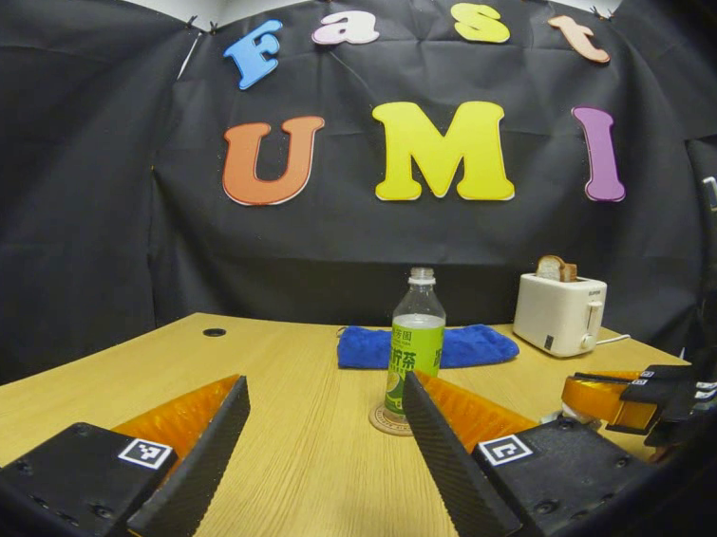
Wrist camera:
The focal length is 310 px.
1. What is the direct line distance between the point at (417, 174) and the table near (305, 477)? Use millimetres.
674 millimeters
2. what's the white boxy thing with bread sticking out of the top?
it's a toaster with slices of bread in it.
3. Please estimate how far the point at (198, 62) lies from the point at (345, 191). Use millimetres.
863 millimeters
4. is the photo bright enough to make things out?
yes, it's well lit
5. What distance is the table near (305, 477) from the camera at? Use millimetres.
205 millimeters
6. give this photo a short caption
robot gripper facing a tabletop under colorful letters
